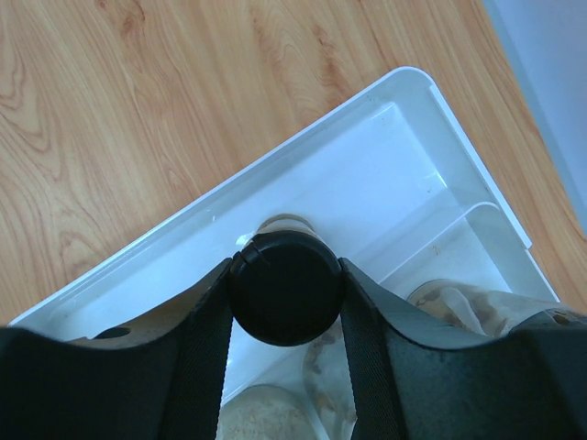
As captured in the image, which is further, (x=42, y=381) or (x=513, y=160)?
(x=513, y=160)

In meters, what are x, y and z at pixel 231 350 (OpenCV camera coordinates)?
(-0.036, 0.083, 0.221)

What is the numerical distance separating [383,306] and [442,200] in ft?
0.600

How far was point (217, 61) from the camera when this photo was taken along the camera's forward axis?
22.8cm

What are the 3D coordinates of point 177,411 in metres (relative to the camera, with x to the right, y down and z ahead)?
(-0.022, 0.038, 0.070)

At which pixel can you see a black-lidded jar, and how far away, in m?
[286, 287], 0.120 m

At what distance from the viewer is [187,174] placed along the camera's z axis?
8.76 inches

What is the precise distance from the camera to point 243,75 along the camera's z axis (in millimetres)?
231

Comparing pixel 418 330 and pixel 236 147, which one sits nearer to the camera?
pixel 418 330

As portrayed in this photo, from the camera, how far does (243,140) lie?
22.9 centimetres

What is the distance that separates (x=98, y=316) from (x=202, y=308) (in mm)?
152

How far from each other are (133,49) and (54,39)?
0.045 metres

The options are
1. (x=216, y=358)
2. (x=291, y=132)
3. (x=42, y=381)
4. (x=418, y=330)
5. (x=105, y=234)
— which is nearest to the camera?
(x=42, y=381)

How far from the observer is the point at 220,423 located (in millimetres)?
194

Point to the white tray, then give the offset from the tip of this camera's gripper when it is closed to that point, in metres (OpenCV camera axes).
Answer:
(385, 175), offset (0.067, -0.050, 0.094)

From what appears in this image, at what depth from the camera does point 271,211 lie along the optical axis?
0.229 metres

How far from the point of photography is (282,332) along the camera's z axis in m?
0.121

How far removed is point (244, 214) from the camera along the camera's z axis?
0.740ft

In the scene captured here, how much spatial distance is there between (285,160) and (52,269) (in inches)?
6.04
